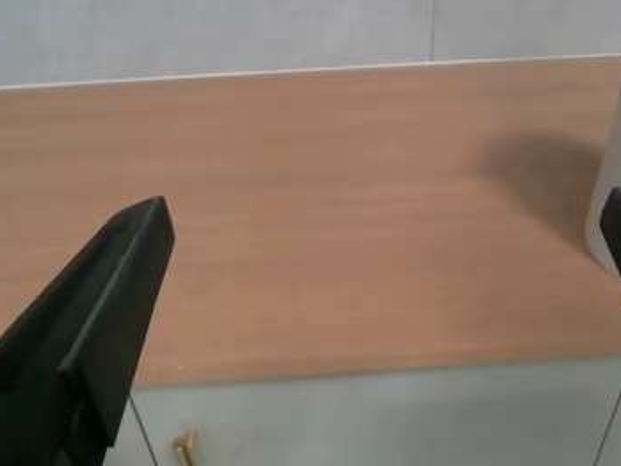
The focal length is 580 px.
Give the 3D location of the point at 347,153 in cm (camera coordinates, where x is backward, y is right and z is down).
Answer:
(-63.6, 4.2, -8.7)

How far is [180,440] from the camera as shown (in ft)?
1.454

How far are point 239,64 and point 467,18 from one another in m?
0.339

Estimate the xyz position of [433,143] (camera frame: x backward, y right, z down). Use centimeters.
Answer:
(-64.3, 13.8, -10.1)

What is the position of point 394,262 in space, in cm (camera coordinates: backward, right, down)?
(-47.8, 7.0, 2.4)

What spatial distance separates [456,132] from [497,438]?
13.67 inches

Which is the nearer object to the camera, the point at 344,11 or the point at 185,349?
the point at 185,349

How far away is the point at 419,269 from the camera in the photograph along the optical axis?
0.470 m

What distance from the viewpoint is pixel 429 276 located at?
18.14 inches

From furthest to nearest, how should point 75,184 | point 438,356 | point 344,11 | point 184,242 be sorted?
1. point 344,11
2. point 75,184
3. point 184,242
4. point 438,356

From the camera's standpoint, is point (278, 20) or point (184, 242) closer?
point (184, 242)

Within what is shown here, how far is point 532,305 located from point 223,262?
0.252 metres

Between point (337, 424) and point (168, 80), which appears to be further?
point (168, 80)

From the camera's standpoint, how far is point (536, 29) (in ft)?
2.758

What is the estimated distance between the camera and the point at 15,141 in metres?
0.718

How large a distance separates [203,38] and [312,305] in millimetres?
535

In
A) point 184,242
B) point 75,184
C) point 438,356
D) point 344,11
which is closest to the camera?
point 438,356

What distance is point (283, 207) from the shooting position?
21.96 inches

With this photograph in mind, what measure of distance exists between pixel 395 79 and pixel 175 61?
0.320 meters

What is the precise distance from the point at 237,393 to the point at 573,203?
1.154ft

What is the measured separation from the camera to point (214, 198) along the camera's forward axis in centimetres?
58.1

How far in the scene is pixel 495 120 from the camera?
68.7 centimetres

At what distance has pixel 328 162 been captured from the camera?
624 mm
